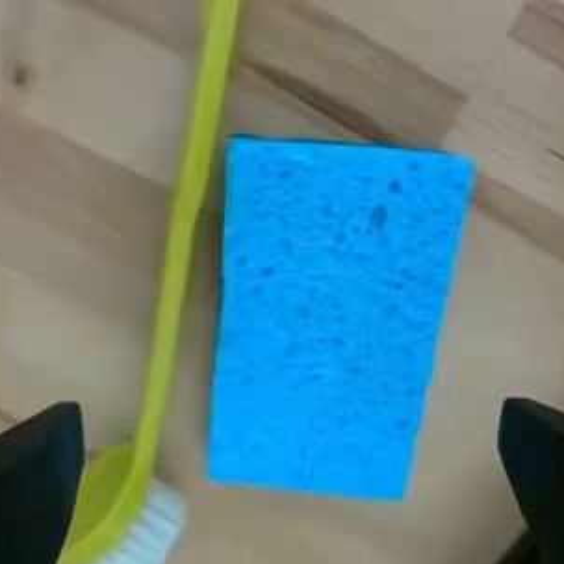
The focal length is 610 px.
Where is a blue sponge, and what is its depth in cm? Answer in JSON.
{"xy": [342, 210], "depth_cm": 15.5}
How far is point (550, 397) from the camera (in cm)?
18.0
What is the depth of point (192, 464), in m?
0.197
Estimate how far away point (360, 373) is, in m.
0.171
